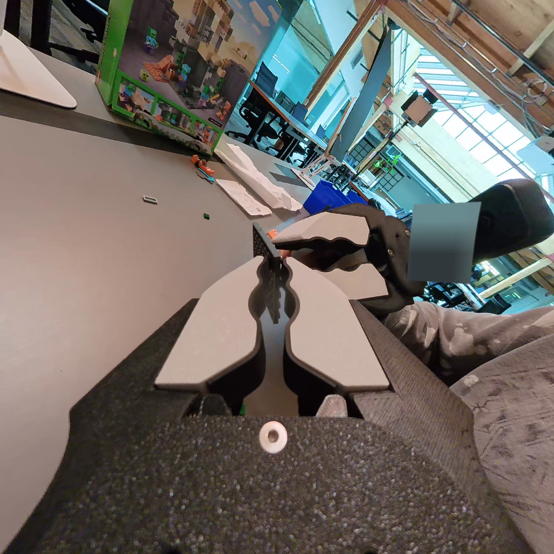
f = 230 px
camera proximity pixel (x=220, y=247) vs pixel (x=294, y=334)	pixel (x=294, y=334)
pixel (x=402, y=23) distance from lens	391.7 centimeters
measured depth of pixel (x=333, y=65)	445.8 centimeters
